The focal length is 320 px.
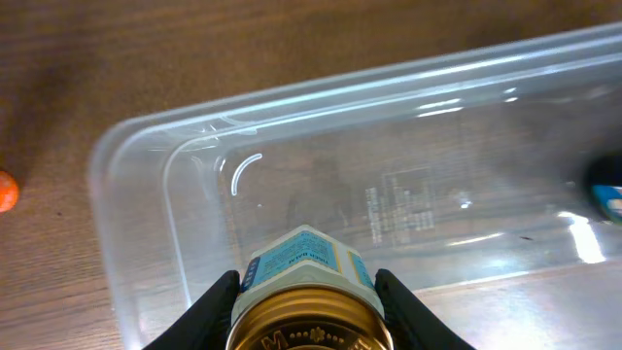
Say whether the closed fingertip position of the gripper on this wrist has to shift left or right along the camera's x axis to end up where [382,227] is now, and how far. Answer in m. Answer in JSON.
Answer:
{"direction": "right", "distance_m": 0.046}

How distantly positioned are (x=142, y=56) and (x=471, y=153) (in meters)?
0.217

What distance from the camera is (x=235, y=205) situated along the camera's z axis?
0.203 metres

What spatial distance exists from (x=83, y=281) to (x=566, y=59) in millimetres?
341

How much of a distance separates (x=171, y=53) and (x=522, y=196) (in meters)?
0.240

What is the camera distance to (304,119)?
0.198m

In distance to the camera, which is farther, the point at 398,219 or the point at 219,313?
the point at 398,219

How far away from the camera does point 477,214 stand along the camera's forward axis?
0.200 meters

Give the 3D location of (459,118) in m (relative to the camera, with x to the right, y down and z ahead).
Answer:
(0.092, -0.036, 0.196)

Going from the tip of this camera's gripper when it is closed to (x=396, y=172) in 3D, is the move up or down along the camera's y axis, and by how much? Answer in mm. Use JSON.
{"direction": "up", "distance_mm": 36}

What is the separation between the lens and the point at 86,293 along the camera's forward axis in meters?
0.209

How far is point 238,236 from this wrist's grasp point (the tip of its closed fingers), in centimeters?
11.9

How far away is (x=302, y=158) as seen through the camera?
20.0cm

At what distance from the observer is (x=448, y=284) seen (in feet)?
0.666

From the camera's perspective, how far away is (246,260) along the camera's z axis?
0.673ft

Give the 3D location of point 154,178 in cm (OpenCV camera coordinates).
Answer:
(-10.2, 0.2, 20.3)

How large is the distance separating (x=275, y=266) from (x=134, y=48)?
0.187 metres

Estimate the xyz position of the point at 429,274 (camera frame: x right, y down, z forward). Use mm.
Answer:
(75, 64, 203)

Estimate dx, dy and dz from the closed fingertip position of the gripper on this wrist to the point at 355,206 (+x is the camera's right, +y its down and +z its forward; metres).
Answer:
(0.028, -0.014, 0.106)

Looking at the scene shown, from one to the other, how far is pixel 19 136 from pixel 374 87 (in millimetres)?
231

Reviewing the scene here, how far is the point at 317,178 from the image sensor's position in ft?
0.658

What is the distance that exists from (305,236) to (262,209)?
0.104m

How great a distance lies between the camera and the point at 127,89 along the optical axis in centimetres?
20.0

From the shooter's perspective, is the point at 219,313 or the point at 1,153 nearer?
the point at 219,313
